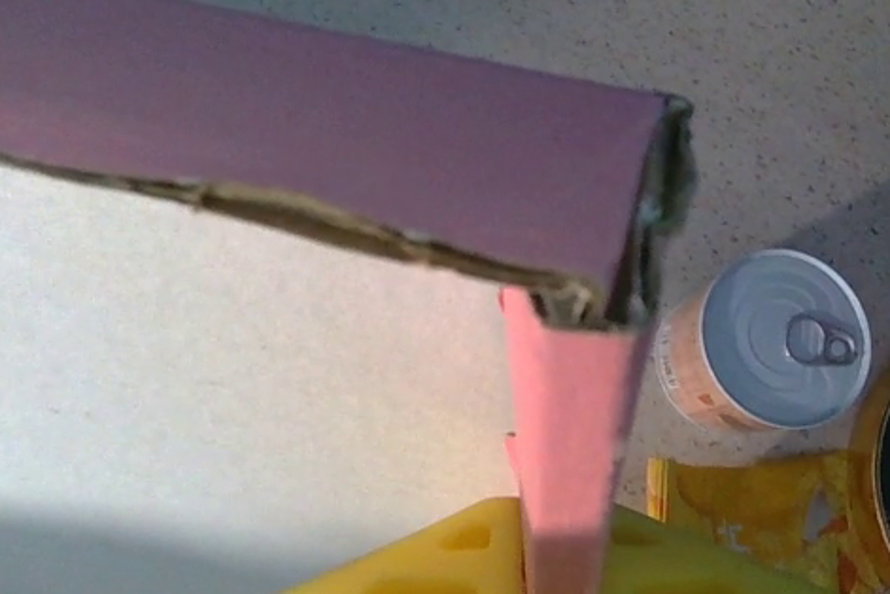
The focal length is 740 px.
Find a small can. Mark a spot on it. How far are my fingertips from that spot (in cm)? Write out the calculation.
Where the fingertips would meet: at (548, 539), depth ≈ 9.3 cm
Small can: at (768, 350), depth ≈ 30.3 cm
Ahead = object depth - fingertip depth = 30.3 - 9.3 = 21.0 cm
Right of the fingertips ≈ 9.3 cm
Down from the fingertips ≈ 0.1 cm
Straight-line distance = √(ahead² + right² + down²) = √(21.0² + 9.3² + 0.1²) = 23.0 cm
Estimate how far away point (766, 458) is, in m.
0.353
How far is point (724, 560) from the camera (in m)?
0.073
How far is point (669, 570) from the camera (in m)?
0.072
